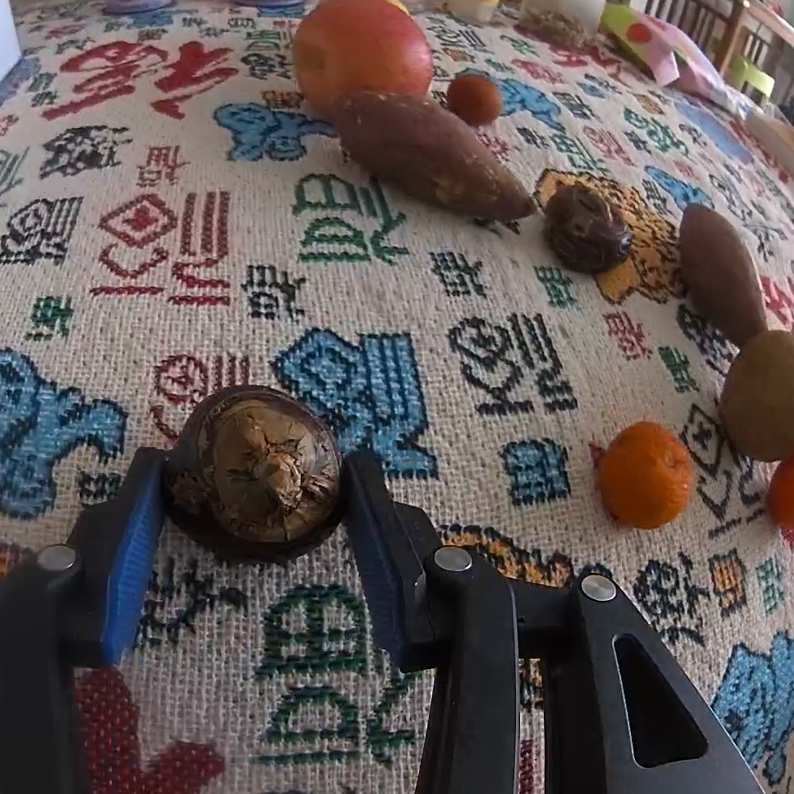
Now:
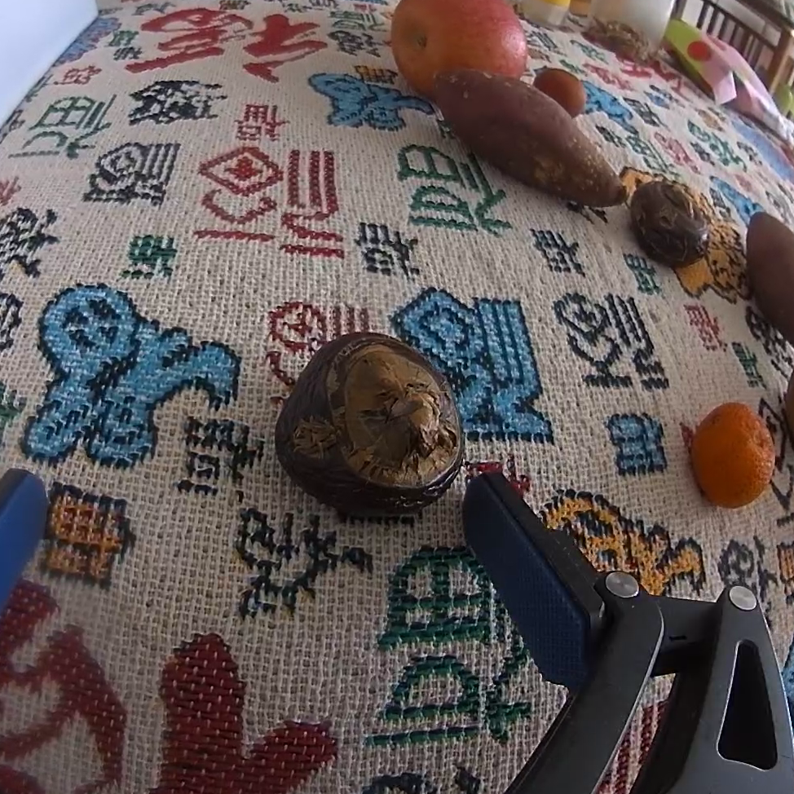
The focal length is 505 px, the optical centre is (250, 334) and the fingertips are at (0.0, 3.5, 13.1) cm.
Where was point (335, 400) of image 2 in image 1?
[205, 459]
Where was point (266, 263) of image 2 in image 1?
[154, 317]
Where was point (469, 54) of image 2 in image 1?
[367, 74]
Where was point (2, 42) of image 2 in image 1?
out of view
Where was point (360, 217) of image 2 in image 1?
[249, 259]
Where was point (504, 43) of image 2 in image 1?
[403, 59]
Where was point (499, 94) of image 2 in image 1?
[393, 115]
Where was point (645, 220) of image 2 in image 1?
[556, 229]
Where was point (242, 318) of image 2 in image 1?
[130, 374]
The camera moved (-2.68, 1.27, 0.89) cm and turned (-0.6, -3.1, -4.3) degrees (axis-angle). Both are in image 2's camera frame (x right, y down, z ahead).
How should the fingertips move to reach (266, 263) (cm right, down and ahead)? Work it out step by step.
Match in image 1: (154, 317)
Lens distortion: small
Without the rotation = (154, 317) rotated by (0.6, 3.1, 4.3) degrees = (184, 306)
Parallax in x = 184 − 266 = -82 px
Pixels from centre = 184 − 250 = -66 px
Depth = (focal length × move right − pixels from centre × move ahead) ÷ parallax = (505 × (-2.68) − (-66) × 0.89) ÷ (-82) = (-1353.4 − (-58.74)) ÷ (-82) = -1294.66 ÷ (-82) = 15.8 cm
Right of the camera = (x − centre x) × depth ÷ focal length = (266 − 250) × 15.8 ÷ 505 = 0.5 cm
Down from the camera = (y − centre y) × depth ÷ focal length = (263 − 334) × 15.8 ÷ 505 = -2.2 cm
Offset = (right, down, depth) − fingertips = (0.5, -2.2, 15.8) − (0.0, 3.5, 13.1) = (0.5, -5.7, 2.7) cm
If I closed now, would that point be between the fingertips? no
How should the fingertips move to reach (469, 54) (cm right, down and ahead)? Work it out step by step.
Match in image 1: (367, 74)
Lens distortion: too large to triangulate
Depth by eye ≈ 18.1 cm
Right of the camera ≈ 9.6 cm
Down from the camera ≈ -12.2 cm
Offset = (right, down, depth) − fingertips = (9.6, -12.2, 18.1) − (0.0, 3.5, 13.1) = (9.6, -15.7, 5.0) cm
If I closed now, would that point be between the fingertips? no
